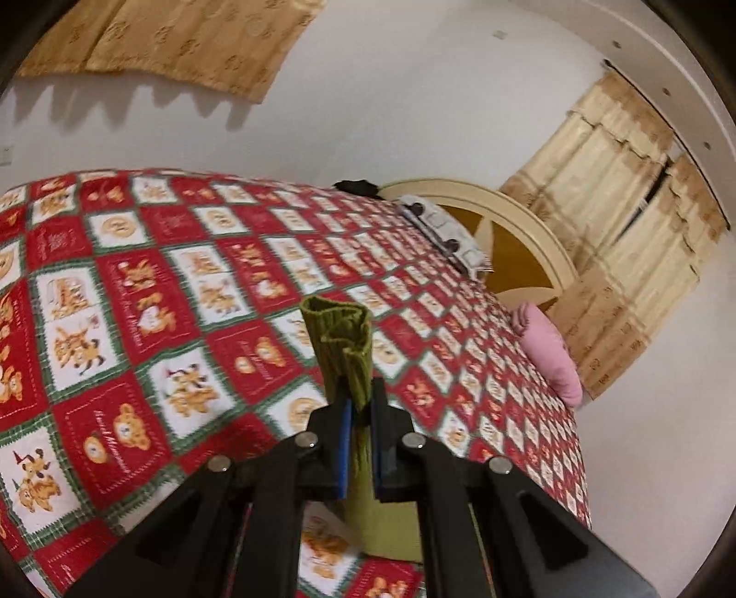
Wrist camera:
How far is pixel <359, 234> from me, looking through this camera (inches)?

About 30.6in from the camera.

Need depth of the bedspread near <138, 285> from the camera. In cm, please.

I'd say 22.6cm.

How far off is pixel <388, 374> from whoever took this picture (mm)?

The camera is 396mm from pixel <388, 374>.

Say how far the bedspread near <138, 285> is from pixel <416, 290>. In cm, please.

Straight line: 65.1cm.

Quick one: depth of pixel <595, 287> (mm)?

I'd say 1250mm.

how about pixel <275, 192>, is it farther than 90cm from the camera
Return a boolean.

False

